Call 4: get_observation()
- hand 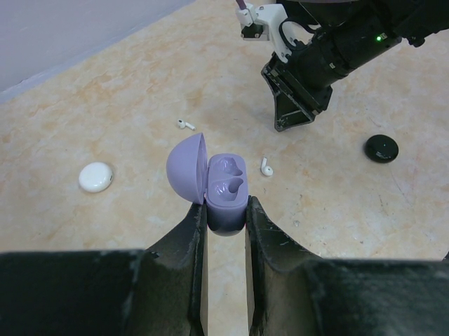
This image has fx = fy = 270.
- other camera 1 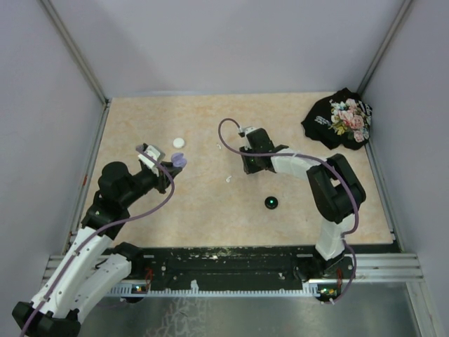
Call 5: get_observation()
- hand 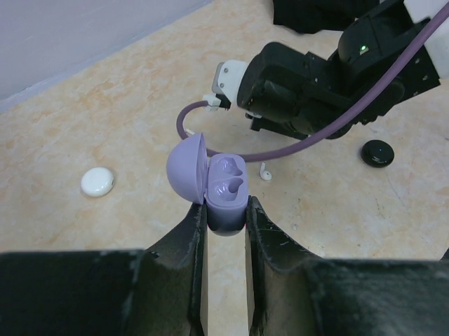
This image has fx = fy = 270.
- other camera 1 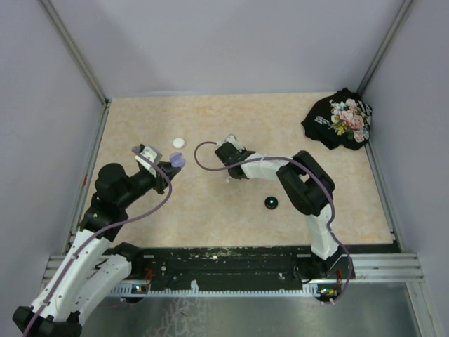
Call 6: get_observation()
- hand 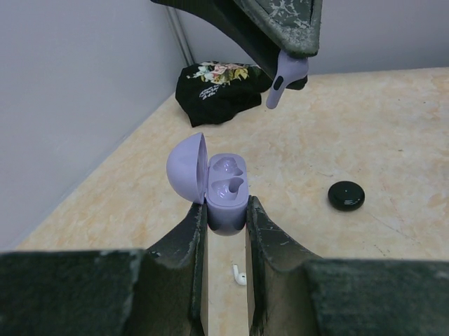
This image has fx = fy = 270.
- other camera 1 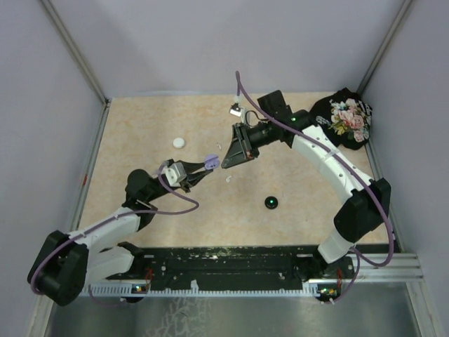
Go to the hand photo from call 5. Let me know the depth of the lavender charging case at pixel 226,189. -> About 0.134 meters.
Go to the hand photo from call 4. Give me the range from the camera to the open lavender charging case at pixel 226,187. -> About 0.134 meters.
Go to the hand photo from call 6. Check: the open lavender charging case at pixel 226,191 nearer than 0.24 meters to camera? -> Yep.
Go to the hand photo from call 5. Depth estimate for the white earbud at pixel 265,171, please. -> About 0.432 meters.
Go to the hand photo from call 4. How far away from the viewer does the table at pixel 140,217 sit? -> About 0.398 meters.
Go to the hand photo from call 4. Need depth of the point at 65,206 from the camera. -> About 0.411 meters.
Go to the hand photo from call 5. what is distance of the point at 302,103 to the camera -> About 0.262 meters.
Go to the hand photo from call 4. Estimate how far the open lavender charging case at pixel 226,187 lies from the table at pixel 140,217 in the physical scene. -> About 0.300 meters.
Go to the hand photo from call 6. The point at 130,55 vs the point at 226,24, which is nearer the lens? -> The point at 226,24.
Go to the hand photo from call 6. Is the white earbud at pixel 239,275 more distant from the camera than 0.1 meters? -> Yep.
